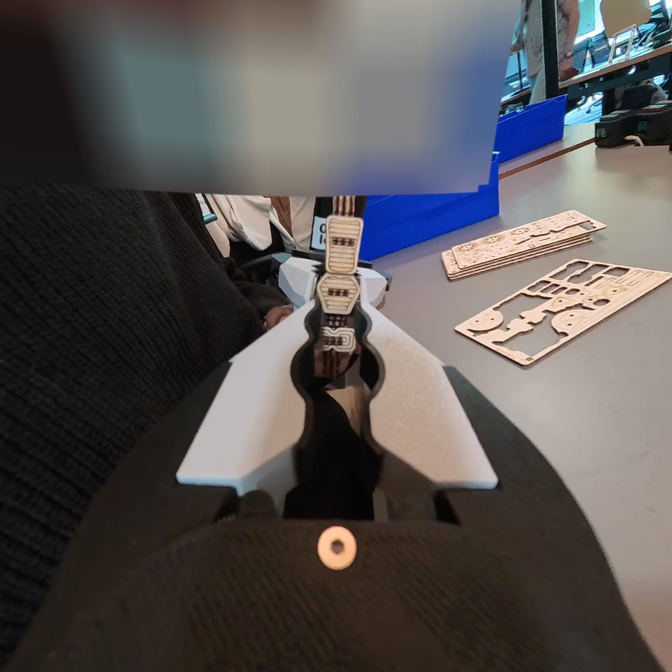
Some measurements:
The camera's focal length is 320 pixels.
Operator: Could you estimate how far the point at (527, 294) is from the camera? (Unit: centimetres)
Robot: 33.2
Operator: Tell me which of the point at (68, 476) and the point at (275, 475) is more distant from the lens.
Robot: point at (68, 476)
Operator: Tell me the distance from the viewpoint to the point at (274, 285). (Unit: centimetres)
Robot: 128.1
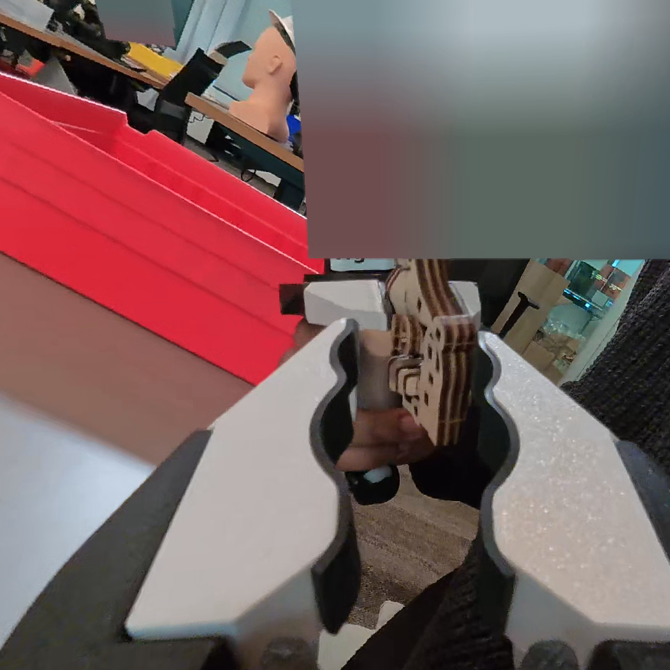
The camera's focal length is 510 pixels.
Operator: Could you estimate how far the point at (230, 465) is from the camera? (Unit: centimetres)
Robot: 8.9
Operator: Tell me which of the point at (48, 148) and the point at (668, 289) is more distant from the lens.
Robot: point at (48, 148)
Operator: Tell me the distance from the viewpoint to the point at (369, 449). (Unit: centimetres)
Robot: 25.4
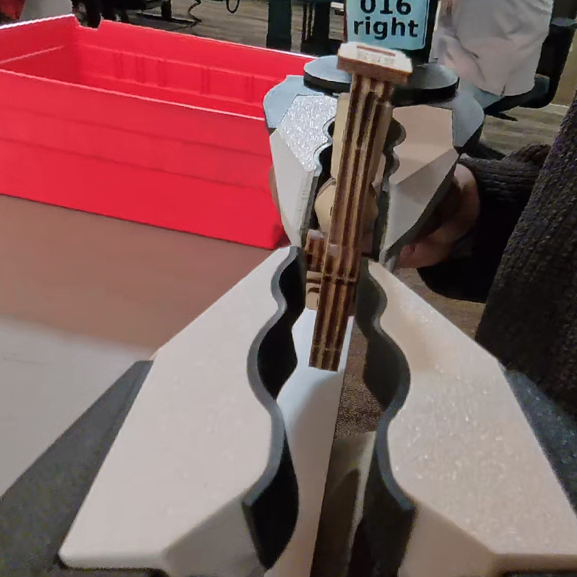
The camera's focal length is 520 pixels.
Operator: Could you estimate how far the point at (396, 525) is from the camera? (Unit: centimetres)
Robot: 7.0
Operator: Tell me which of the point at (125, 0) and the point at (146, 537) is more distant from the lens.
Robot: point at (125, 0)
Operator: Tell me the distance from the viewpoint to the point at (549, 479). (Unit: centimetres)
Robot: 6.9
